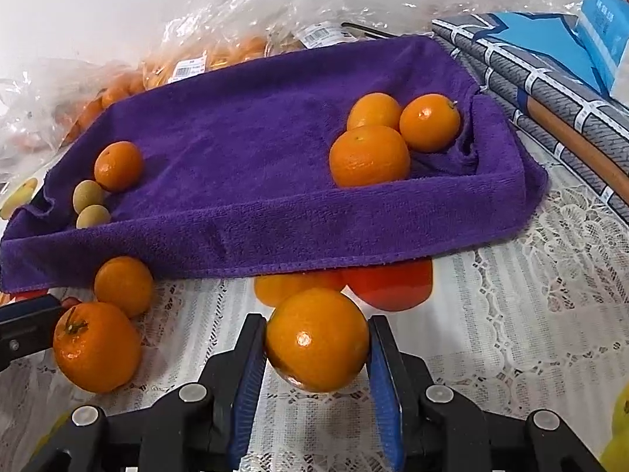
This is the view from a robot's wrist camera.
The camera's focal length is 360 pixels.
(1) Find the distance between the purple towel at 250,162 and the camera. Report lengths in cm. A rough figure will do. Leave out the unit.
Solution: 24
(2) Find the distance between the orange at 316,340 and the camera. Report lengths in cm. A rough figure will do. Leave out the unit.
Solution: 10
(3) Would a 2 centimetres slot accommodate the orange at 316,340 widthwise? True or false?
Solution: false
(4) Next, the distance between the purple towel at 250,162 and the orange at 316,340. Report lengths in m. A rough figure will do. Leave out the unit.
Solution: 0.16
